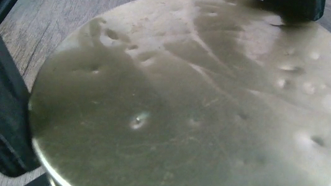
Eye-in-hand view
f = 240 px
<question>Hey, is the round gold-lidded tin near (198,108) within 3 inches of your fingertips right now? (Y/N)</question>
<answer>Y</answer>
